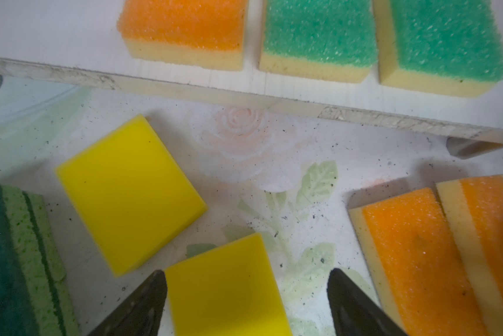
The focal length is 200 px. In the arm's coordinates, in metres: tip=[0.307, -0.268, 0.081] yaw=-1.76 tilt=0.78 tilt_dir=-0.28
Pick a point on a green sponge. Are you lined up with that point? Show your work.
Green sponge: pixel (318, 34)
Where the gripper would land if lowered straight down: (241, 269)
Gap right in the image ≈ 0.041 m
Gap up in the image ≈ 0.124 m
Image right, in the arm's axes = (cos(yaw), sin(yaw)) = (cos(-1.76), sin(-1.76)) = (-0.188, -0.982)
Image up, in the arm's axes = (-sin(yaw), cos(yaw)) = (0.982, -0.188)
Move = gap right × image right + gap up × image up = 0.041 × (-0.188, -0.982) + 0.124 × (0.982, -0.188) = (0.114, -0.064) m
Target = tip + move = (0.307, -0.268) + (0.114, -0.064) = (0.421, -0.332) m
Distance to move = √(0.114² + (-0.064)²) = 0.131 m
Lined up (within 0.02 m)? 0.131 ≥ 0.02, so no
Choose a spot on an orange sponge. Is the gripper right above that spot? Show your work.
Orange sponge: pixel (190, 32)
Where the gripper would land if lowered straight down: (241, 269)
Gap right in the image ≈ -0.033 m
Gap up in the image ≈ 0.123 m
Image right, in the arm's axes = (cos(yaw), sin(yaw)) = (cos(-1.76), sin(-1.76)) = (-0.188, -0.982)
Image up, in the arm's axes = (-sin(yaw), cos(yaw)) = (0.982, -0.188)
Move = gap right × image right + gap up × image up = -0.033 × (-0.188, -0.982) + 0.123 × (0.982, -0.188) = (0.127, 0.009) m
Target = tip + move = (0.307, -0.268) + (0.127, 0.009) = (0.434, -0.259) m
Distance to move = √(0.127² + 0.009²) = 0.127 m
Lined up (within 0.02 m)? 0.127 ≥ 0.02, so no
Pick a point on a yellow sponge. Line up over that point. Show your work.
Yellow sponge: pixel (133, 196)
Where the gripper would land if lowered straight down: (241, 269)
Gap right in the image ≈ -0.075 m
Gap up in the image ≈ 0.046 m
Image right, in the arm's axes = (cos(yaw), sin(yaw)) = (cos(-1.76), sin(-1.76)) = (-0.188, -0.982)
Image up, in the arm's axes = (-sin(yaw), cos(yaw)) = (0.982, -0.188)
Move = gap right × image right + gap up × image up = -0.075 × (-0.188, -0.982) + 0.046 × (0.982, -0.188) = (0.059, 0.065) m
Target = tip + move = (0.307, -0.268) + (0.059, 0.065) = (0.366, -0.203) m
Distance to move = √(0.059² + 0.065²) = 0.088 m
Already lined up (within 0.02 m)? 0.088 ≥ 0.02, so no
